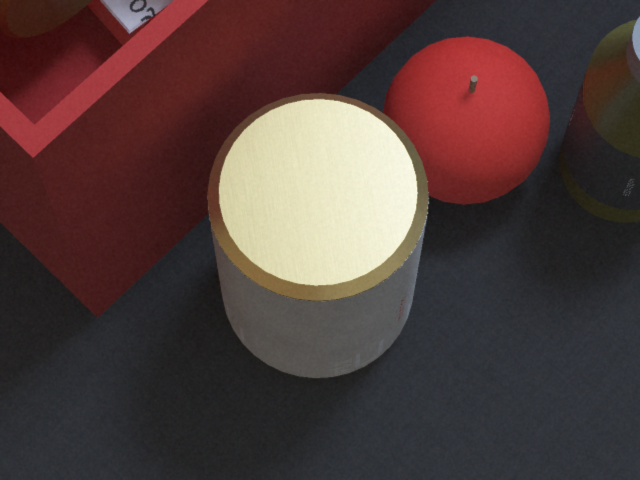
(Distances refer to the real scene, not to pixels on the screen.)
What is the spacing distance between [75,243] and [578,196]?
207 millimetres

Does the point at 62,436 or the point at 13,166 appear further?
the point at 62,436

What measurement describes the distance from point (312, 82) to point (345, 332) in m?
0.113

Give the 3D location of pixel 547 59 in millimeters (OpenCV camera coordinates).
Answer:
(93, -74, 740)

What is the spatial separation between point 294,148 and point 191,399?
0.131m

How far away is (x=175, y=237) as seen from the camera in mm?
707

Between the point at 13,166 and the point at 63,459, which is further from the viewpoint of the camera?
the point at 63,459

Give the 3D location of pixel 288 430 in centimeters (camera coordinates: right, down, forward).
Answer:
(-1.2, 7.2, 69.0)

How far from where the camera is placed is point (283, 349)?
66.1 cm

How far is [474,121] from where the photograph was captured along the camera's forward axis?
669mm

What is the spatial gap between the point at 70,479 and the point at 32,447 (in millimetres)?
19

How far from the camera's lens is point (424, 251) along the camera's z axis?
0.714m

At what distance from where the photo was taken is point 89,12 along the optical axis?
0.743 m

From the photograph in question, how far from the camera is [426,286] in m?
0.709

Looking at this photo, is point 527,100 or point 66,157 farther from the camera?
point 527,100

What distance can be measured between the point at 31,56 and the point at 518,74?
200 mm

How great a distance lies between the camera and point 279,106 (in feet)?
2.016

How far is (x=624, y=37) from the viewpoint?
640mm

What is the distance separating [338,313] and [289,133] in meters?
0.063

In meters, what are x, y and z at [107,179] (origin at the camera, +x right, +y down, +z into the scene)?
(-0.071, -0.020, 0.605)

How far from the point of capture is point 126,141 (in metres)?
0.593
